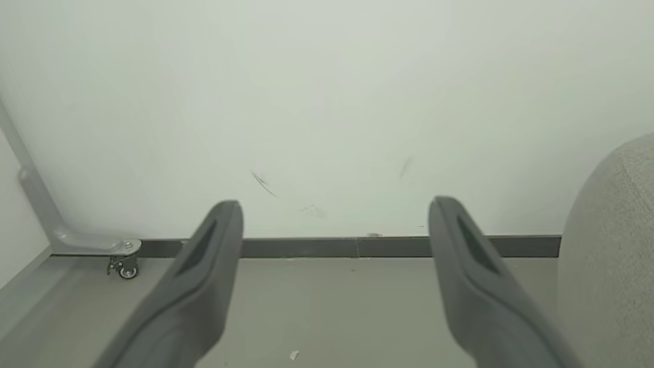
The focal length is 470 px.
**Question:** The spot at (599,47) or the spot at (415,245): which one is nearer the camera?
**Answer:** The spot at (599,47)

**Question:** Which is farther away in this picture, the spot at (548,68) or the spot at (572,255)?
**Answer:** The spot at (548,68)

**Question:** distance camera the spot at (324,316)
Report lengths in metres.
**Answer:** 0.771m

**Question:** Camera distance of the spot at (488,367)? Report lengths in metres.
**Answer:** 0.079m

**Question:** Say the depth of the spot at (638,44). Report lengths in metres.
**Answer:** 0.607m

